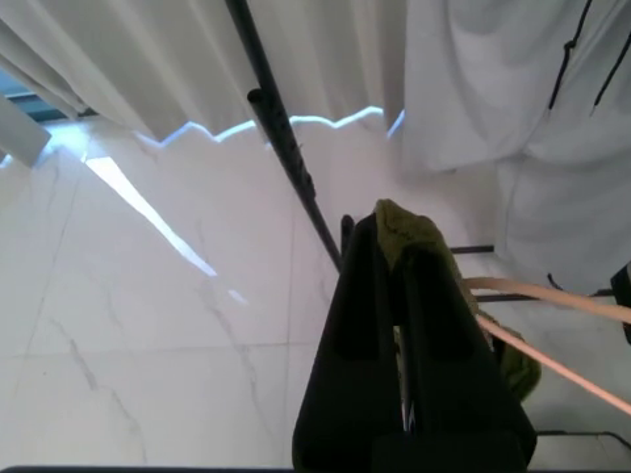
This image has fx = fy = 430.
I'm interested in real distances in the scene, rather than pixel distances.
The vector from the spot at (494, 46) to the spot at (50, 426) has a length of 1371 mm.
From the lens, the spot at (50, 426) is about 1189 mm away.
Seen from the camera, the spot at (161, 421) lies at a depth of 1143 mm.
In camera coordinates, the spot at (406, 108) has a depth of 781 mm.
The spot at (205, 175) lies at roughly 1460 mm from the camera.
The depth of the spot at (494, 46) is 557 mm.
